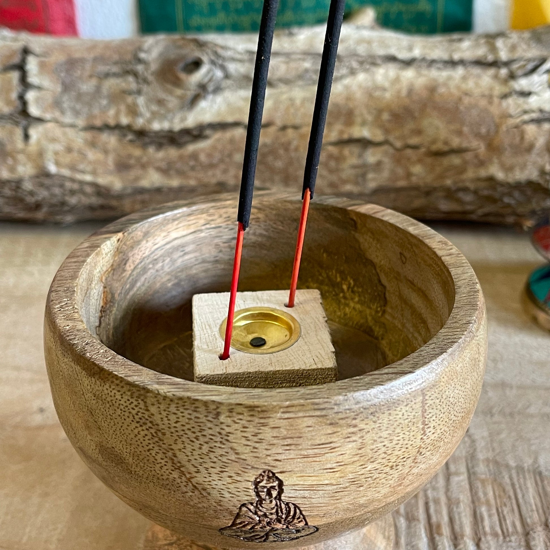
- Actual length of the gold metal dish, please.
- approx. 2.2 cm
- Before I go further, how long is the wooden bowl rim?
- approx. 9.5 cm
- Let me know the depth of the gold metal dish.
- approx. 27.4 cm
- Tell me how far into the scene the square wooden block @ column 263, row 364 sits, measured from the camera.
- approx. 25.2 cm
